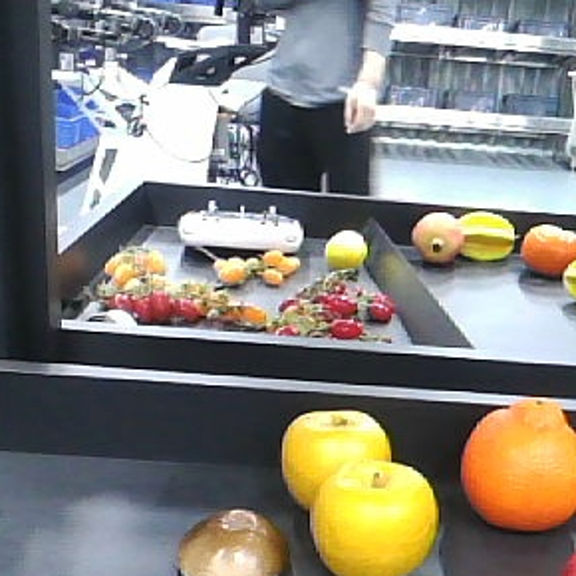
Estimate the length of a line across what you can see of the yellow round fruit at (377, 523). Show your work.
Real size ~ 8.3 cm
Edges: (310, 523), (437, 523)
Apparent size = 437 - 310 = 127 px
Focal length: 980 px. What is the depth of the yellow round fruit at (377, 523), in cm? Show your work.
Depth = focal length * real size / apparent size = 980 * 8.3 / 127 = 64.0 cm
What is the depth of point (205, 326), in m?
1.128
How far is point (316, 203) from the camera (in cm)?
153.0
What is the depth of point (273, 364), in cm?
89.0
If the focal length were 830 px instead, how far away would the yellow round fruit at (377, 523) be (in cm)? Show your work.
Depth = focal length * real size / apparent size = 830 * 8.3 / 127 = 54.2 cm
